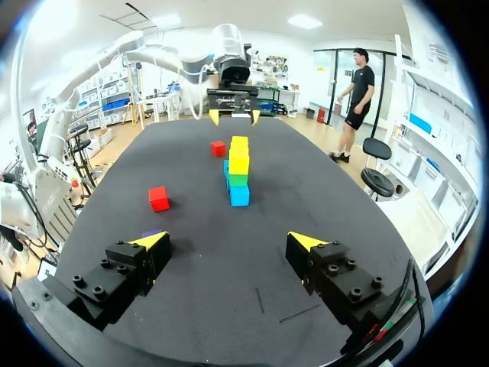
1. Suppose the robot picks up the blue cube @ (240,193), then the red cube @ (158,199). Which way does its hand move between the picks, left or right?
(1) left
(2) right
1
2. If the blue cube @ (240,193) slides left in the image, does the sideways gap between it and the red cube @ (158,199) get smaller?
(1) yes
(2) no
1
